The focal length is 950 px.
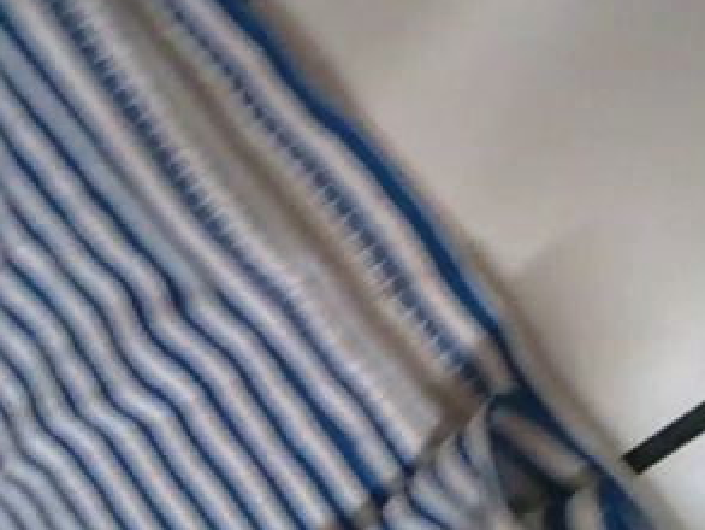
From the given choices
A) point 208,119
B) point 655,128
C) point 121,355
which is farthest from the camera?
point 121,355

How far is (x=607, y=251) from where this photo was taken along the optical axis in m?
0.150

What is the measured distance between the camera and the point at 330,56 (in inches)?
6.38

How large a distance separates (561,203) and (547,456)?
0.041m

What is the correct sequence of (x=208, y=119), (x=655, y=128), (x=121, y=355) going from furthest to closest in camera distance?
1. (x=121, y=355)
2. (x=208, y=119)
3. (x=655, y=128)

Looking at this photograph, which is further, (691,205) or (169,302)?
(169,302)

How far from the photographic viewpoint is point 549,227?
15.3 cm

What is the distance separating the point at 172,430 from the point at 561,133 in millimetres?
97

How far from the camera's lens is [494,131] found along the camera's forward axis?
15.3 cm

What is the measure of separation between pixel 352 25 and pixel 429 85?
0.016 metres

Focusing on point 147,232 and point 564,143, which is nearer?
point 564,143

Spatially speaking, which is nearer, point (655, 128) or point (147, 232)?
point (655, 128)

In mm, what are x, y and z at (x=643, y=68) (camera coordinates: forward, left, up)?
(143, -41, 27)

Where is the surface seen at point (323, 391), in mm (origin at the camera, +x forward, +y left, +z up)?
(176, 5, -24)

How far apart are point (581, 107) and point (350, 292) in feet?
0.161

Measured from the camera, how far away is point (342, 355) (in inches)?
6.70

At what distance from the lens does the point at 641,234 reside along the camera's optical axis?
14.7 cm

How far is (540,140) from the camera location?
0.495ft

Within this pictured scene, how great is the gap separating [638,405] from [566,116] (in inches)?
1.82

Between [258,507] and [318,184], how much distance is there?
0.067 metres

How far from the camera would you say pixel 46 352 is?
20.4cm

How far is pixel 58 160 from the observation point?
7.47 inches

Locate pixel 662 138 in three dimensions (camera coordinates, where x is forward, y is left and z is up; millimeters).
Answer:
(144, -44, 18)
